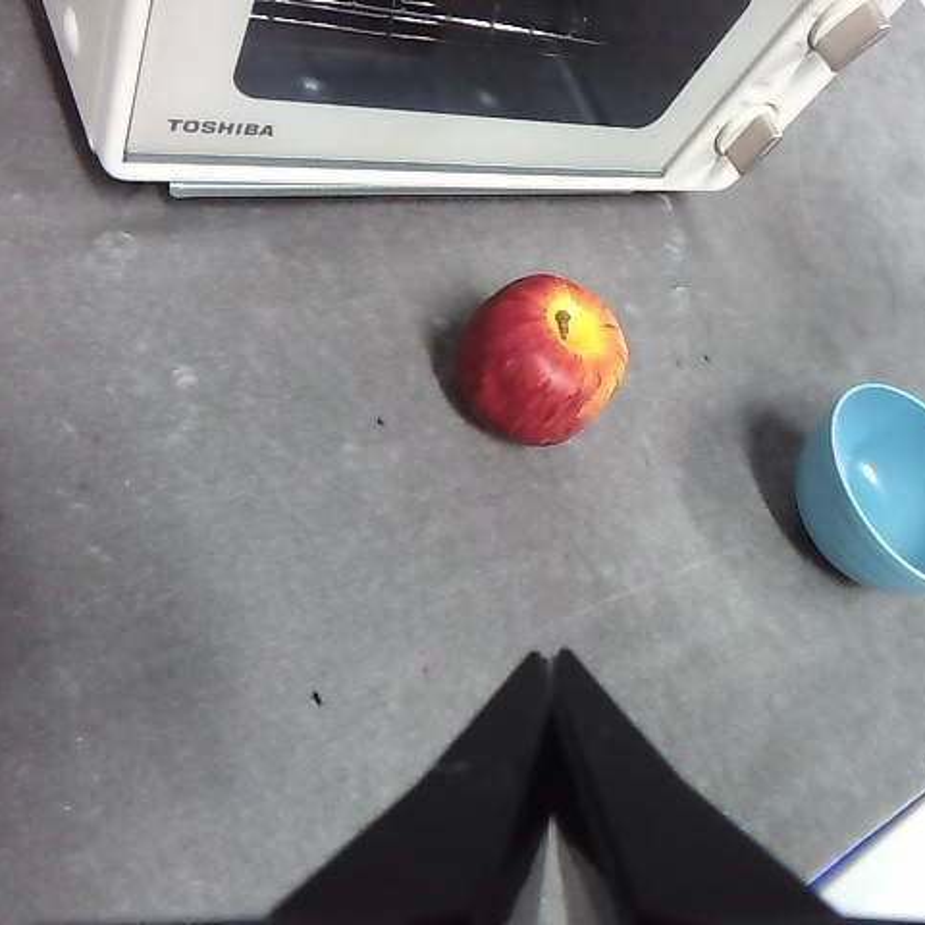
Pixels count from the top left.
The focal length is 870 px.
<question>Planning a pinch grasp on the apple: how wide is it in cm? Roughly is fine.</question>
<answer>Around 8 cm</answer>
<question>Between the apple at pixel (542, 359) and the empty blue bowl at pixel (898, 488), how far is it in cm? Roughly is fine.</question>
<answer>Around 27 cm</answer>
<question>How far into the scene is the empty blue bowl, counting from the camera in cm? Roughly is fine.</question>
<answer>Around 52 cm</answer>
